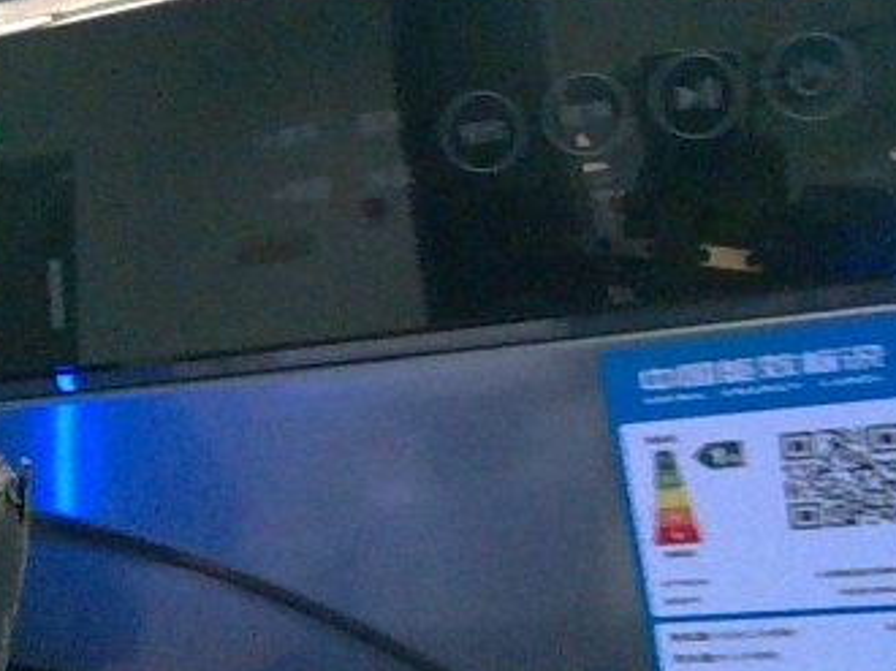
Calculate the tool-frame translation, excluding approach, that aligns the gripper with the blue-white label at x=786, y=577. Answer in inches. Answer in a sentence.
It's 3.7 inches to the right and 4.9 inches down in the gripper's frame.
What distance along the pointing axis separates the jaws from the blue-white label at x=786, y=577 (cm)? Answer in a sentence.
Only counting the approach direction, the blue-white label at x=786, y=577 is forward of the fingertip plane by 10.2 centimeters.
